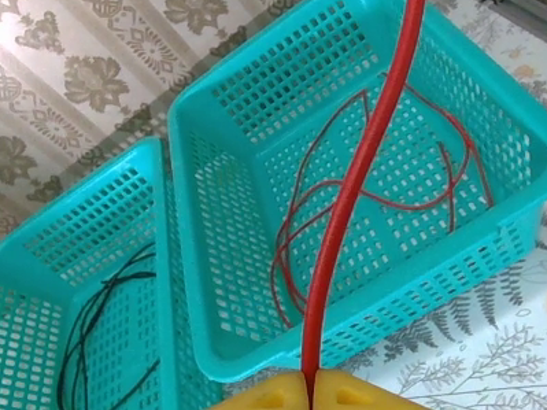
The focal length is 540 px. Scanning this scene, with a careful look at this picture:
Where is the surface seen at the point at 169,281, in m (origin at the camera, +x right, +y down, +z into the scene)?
(-0.078, 0.058, 0.409)

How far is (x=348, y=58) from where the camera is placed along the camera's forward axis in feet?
1.870

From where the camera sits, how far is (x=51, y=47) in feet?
1.825

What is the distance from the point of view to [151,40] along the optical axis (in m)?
0.578

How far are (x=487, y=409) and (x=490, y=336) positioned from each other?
48 mm

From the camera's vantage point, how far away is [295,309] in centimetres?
45.5

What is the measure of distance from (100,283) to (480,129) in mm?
459

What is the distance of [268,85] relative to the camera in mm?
575

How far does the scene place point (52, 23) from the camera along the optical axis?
0.543 metres

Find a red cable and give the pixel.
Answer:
(361,170)

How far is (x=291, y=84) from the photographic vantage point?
0.578 m

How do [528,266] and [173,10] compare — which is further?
[173,10]

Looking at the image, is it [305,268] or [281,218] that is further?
[281,218]

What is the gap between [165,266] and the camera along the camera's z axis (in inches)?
16.64

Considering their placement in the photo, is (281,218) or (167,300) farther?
(281,218)

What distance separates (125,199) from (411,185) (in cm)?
31.5

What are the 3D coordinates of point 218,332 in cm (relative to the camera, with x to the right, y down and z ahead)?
(-3.6, 8.5, 36.3)

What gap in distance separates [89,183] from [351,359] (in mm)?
343
